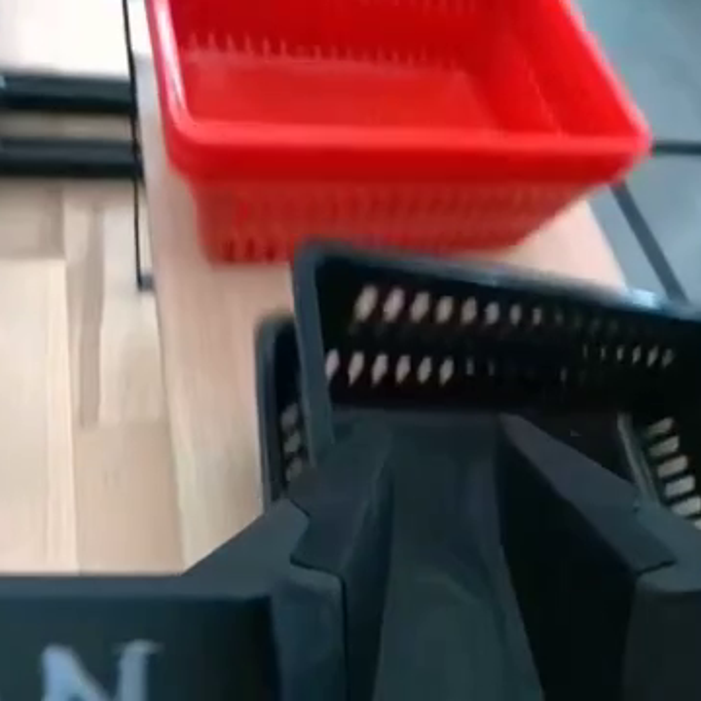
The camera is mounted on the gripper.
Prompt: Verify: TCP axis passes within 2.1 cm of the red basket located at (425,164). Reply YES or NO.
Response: NO

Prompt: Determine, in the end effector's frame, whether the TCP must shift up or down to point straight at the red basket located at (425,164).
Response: up

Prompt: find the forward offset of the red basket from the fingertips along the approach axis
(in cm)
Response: 11.1 cm

